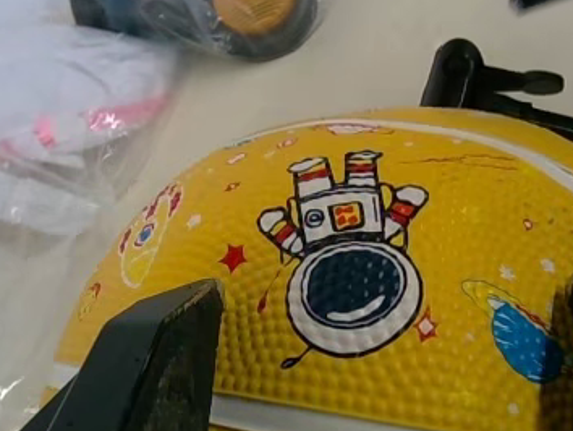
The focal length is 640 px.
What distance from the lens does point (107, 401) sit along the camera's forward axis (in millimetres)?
64

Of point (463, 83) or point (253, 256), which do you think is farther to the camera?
point (463, 83)

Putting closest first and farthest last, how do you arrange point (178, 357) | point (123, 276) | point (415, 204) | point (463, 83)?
point (178, 357) < point (415, 204) < point (123, 276) < point (463, 83)

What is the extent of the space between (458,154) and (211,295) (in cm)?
5.0

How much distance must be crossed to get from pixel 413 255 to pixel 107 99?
0.41 metres

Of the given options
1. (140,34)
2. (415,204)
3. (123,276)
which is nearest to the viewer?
(415,204)

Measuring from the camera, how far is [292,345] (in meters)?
0.09

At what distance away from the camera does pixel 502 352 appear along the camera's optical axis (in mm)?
86

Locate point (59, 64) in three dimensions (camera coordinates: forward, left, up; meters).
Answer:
(0.487, 0.166, 0.111)

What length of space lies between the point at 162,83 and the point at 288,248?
0.42 meters

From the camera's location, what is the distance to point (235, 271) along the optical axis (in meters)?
0.10

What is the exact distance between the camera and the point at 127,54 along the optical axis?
1.675ft

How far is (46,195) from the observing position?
16.26 inches

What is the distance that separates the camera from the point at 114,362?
0.07 metres

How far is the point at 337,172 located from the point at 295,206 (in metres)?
0.01

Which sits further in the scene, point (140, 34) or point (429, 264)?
point (140, 34)

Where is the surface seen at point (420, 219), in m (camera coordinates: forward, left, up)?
(0.100, -0.021, -0.001)

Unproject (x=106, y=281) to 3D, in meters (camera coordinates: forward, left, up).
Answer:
(0.132, 0.036, -0.013)

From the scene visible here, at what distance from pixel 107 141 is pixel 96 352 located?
0.39 meters

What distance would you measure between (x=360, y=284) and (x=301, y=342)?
0.040 feet

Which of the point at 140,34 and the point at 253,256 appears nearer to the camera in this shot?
the point at 253,256

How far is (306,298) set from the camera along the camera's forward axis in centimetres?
9.6

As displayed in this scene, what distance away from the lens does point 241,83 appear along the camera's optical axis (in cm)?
48.0
